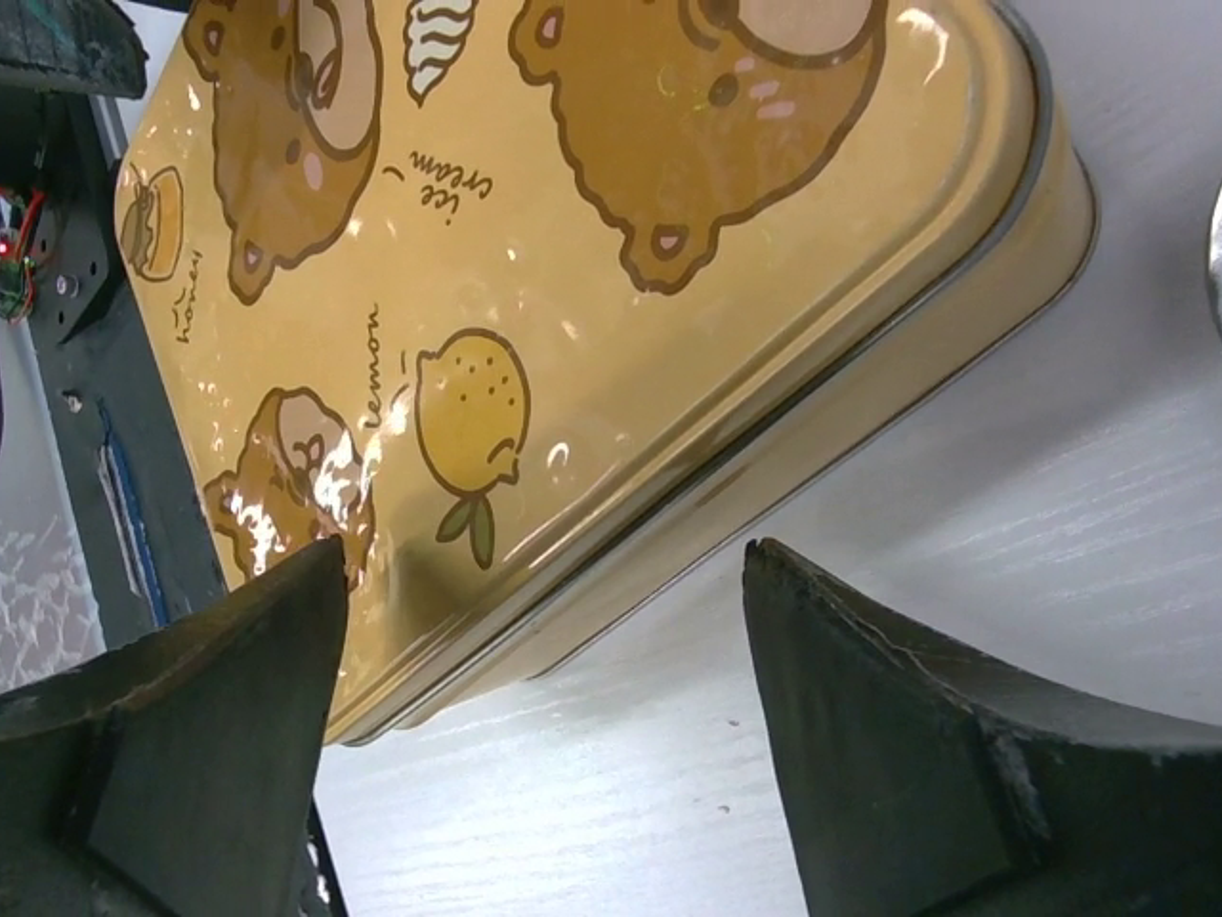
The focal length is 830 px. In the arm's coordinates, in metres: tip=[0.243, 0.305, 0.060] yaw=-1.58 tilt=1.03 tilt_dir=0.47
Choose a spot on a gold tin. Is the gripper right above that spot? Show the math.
Gold tin: at (569, 253)
Spot straight below the gripper: (542, 554)
Error right in the image ≈ 0.014 m
Error up in the image ≈ 0.050 m
Image right, in the arm's axes = (cos(yaw), sin(yaw)) = (cos(-1.58), sin(-1.58)) = (-0.009, -1.000)
Image up, in the arm's axes = (-sin(yaw), cos(yaw)) = (1.000, -0.009)
Move = error right × image right + error up × image up = 0.014 × (-0.009, -1.000) + 0.050 × (1.000, -0.009) = (0.050, -0.014) m
Target = tip + move = (0.243, 0.305) + (0.050, -0.014) = (0.293, 0.291) m
Distance to move = √(0.050² + (-0.014)²) = 0.052 m
Lined up (within 0.02 m)? 0.052 ≥ 0.02, so no
